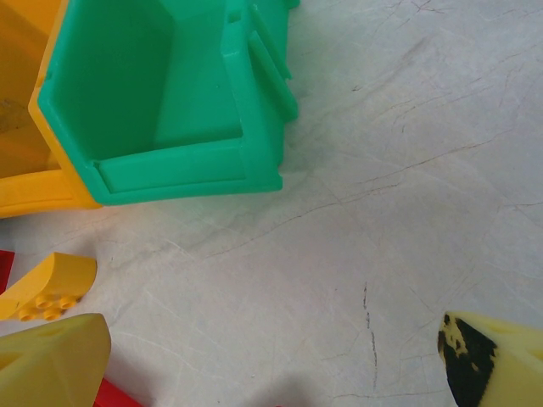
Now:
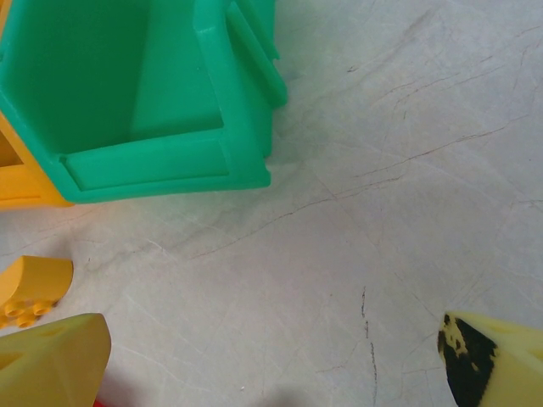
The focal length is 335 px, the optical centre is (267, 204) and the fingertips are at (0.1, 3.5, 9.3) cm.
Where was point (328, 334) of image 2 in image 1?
[333, 325]
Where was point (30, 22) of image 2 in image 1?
[75, 46]
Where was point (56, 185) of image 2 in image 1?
[88, 188]
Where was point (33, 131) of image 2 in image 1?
[73, 139]
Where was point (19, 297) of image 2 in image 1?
[49, 290]
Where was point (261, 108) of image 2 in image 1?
[275, 121]
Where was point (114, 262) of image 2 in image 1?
[136, 261]
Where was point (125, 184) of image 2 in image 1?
[152, 187]
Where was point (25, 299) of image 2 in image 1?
[54, 293]
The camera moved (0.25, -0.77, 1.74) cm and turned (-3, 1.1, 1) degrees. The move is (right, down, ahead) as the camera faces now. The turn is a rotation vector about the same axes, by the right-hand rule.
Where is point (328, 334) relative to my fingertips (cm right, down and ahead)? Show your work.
Same point in image 1: (333, 325)
Lens distortion: small
With the camera's turn undone = (333, 325) rotated by (3, -1.1, -1) degrees = (327, 304)
Disparity in y = 304 - 334 = -30 px
Pixels from centre = 304 - 204 = 100 px
Depth = (focal length × move down - pixels from centre × move ahead) / disparity = (335 × (-0.77) - 100 × 1.74) / (-30) = (-257.95 - 174) / (-30) = -431.95 / (-30) = 14.4 cm
Right of the camera = (x - centre x) × depth / focal length = (328 - 267) × 14.4 / 335 = 2.6 cm
Down from the camera = (y - centre y) × depth / focal length = (334 - 204) × 14.4 / 335 = 5.6 cm
Offset = (right, down, depth) - fingertips = (2.6, 5.6, 14.4) - (0.1, 3.5, 9.3) = (2.5, 2.1, 5.1) cm
Is that point where the fingertips would close? no
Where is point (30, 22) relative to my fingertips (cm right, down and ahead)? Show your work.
Same point in image 1: (75, 46)
Lens distortion: small
With the camera's turn undone = (75, 46) rotated by (3, -1.1, -1) degrees = (58, 26)
Disparity in x = 58 - 30 = 28 px
Pixels from centre = 58 - 267 = -209 px
Depth = (focal length × move right - pixels from centre × move ahead) / disparity = (335 × 0.25 - (-209) × 1.74) / 28 = (83.75 - (-363.66)) / 28 = 447.41 / 28 = 16.0 cm
Right of the camera ≈ -11.5 cm
Down from the camera ≈ -8.8 cm
Offset = (right, down, depth) - fingertips = (-11.5, -8.8, 16.0) - (0.1, 3.5, 9.3) = (-11.6, -12.3, 6.7) cm
Is that point where the fingertips would close? no
